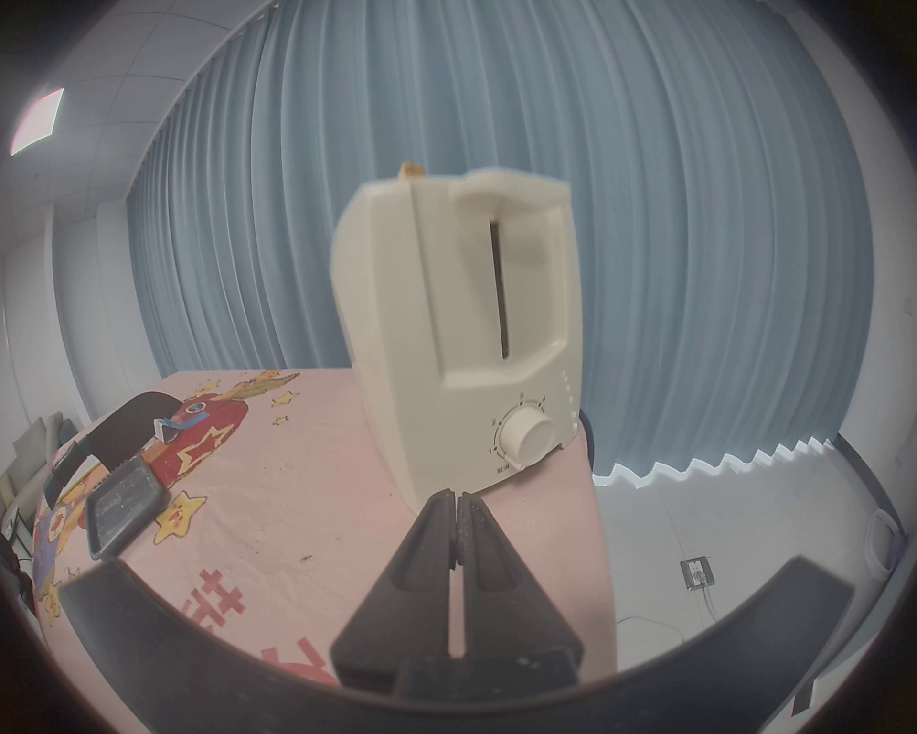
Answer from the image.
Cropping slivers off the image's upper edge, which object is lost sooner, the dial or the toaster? the toaster
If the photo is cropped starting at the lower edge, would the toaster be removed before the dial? no
